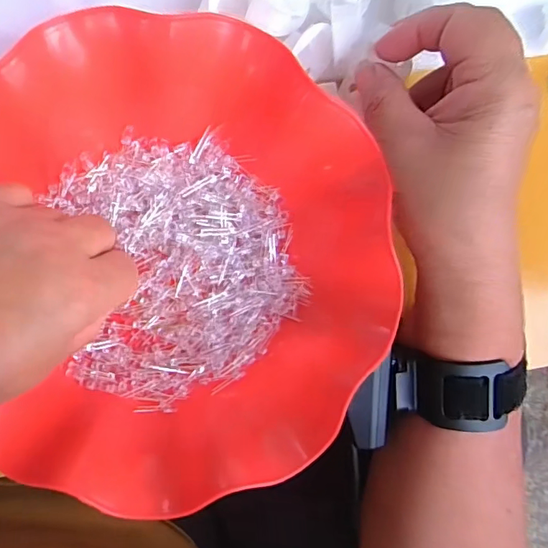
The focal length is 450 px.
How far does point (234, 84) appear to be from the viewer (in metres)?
0.229

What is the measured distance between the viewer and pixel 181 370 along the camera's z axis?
0.258 metres

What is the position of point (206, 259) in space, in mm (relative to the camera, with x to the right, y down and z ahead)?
(-41, -8, 263)

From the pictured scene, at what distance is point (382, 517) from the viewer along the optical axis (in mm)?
270

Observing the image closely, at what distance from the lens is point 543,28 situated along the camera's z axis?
306 mm

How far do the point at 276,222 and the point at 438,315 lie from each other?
0.098m

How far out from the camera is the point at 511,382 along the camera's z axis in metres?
0.227

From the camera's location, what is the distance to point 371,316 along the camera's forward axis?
0.238 metres

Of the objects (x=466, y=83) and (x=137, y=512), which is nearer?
(x=137, y=512)

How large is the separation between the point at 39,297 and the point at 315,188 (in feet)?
0.498

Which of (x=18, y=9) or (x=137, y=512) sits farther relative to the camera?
(x=18, y=9)

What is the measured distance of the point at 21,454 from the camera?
0.632 feet

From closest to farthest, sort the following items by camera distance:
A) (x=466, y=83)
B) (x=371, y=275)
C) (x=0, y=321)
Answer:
(x=0, y=321)
(x=466, y=83)
(x=371, y=275)

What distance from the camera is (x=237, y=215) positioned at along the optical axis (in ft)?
0.863

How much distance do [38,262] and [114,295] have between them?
36 millimetres

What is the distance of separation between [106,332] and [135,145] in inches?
4.26

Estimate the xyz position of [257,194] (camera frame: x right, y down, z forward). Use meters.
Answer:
(-0.011, -0.045, 0.263)

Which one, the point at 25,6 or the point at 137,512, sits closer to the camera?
the point at 137,512

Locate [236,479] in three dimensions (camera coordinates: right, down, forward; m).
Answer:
(-0.019, 0.099, 0.209)

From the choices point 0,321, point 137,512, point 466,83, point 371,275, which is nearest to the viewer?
point 0,321

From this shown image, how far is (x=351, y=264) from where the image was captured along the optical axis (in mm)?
248

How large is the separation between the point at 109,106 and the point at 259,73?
0.080 metres

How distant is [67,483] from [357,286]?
0.173 m
